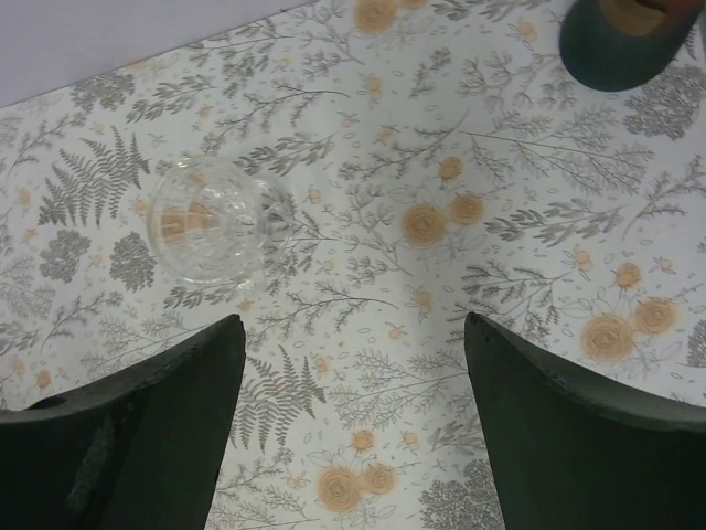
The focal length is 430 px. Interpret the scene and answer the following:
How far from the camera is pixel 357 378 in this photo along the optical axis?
1.344 feet

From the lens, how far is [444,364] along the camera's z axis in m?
0.392

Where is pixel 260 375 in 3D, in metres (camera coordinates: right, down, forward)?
(-0.096, 0.106, 0.431)

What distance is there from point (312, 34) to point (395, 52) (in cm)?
8.4

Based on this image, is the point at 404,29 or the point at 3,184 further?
the point at 3,184

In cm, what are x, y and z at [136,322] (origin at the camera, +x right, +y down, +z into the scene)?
(-23.8, 5.7, 46.2)

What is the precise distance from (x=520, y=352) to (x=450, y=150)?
1.027 feet

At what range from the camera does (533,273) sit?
0.374 m

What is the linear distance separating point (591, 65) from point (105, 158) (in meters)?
0.481

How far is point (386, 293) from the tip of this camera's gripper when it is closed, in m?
0.254

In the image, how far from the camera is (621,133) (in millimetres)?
356

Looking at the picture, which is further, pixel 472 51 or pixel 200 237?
pixel 200 237

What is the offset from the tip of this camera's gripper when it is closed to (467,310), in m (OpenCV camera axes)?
(0.100, 0.017, 0.237)

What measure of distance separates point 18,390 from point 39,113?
320mm

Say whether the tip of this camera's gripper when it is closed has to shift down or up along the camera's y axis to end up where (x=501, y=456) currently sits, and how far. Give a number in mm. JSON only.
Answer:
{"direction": "down", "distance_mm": 29}

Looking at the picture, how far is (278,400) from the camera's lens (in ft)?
1.403

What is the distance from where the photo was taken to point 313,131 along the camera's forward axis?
41.4 centimetres

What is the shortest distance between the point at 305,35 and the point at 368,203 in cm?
17.5

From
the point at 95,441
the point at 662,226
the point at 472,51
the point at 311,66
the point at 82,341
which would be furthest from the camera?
the point at 82,341

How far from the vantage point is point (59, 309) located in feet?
1.586

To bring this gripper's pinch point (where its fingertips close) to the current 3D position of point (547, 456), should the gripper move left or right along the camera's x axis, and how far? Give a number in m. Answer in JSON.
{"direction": "right", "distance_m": 0.039}

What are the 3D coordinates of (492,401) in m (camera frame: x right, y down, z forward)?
(0.037, 0.036, 0.118)

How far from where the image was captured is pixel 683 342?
349 millimetres

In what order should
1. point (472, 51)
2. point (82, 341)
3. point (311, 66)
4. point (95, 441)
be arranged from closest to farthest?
point (95, 441), point (472, 51), point (311, 66), point (82, 341)

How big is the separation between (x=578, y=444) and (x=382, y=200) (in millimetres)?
342

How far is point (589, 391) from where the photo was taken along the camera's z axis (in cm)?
8.0

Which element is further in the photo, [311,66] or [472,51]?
[311,66]
